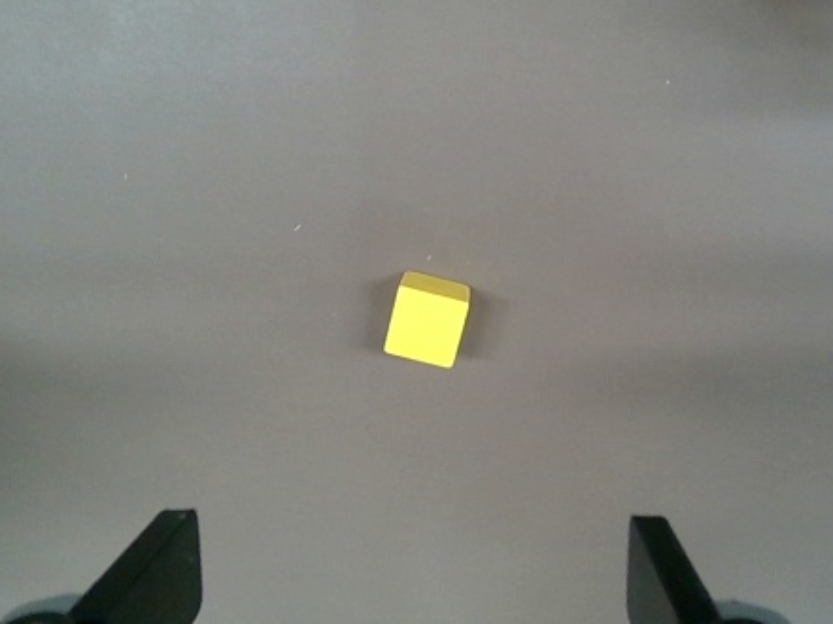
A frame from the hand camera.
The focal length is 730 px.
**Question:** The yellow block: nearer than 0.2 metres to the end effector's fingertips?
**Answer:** No

